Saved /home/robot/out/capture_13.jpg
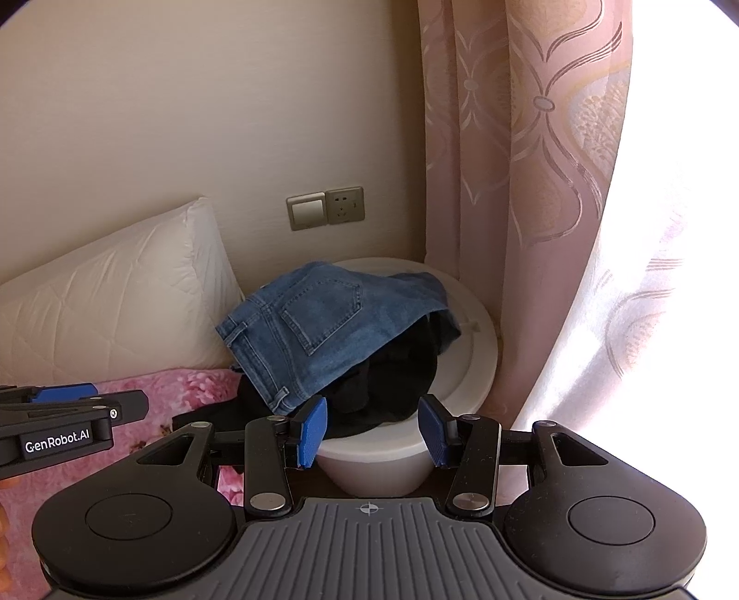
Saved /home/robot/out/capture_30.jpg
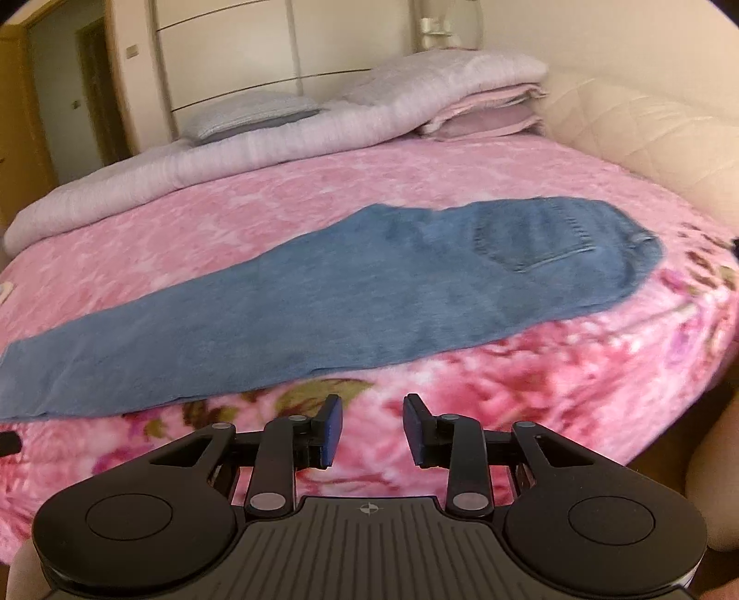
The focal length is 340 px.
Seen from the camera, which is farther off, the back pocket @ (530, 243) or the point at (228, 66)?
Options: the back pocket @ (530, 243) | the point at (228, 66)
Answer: the point at (228, 66)
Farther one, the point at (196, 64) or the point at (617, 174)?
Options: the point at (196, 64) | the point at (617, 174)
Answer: the point at (196, 64)
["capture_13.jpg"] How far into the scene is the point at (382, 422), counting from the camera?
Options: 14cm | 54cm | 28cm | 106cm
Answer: 54cm
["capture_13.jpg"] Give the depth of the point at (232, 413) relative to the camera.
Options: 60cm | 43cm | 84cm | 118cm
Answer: 60cm
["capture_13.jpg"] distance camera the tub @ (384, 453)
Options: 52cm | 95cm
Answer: 52cm
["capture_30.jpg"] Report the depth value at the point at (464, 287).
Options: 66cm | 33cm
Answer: 33cm
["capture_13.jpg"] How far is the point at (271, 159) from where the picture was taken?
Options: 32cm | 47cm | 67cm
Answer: 67cm
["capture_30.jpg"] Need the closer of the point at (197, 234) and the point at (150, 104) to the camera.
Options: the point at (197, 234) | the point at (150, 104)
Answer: the point at (197, 234)
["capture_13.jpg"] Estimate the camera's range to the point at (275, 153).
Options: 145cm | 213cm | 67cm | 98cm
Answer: 67cm
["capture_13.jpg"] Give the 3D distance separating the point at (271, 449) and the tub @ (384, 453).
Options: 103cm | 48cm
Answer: 48cm
